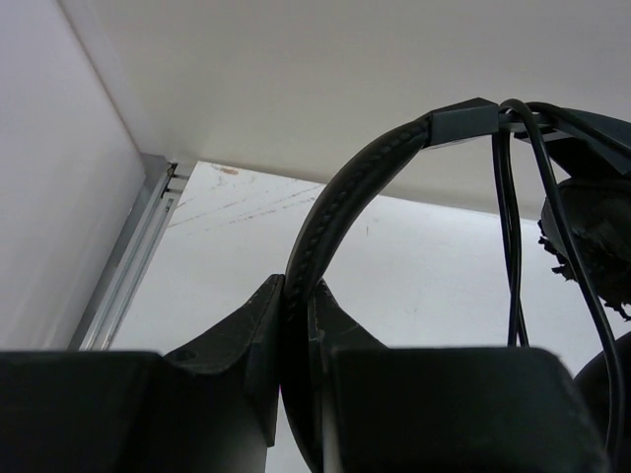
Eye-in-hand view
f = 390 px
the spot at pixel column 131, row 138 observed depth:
620 millimeters
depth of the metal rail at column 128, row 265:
570 millimeters
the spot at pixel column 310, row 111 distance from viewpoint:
496 millimeters
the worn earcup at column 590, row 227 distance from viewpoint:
137 millimeters
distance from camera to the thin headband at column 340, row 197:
113 millimeters
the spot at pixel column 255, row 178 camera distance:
613 millimeters
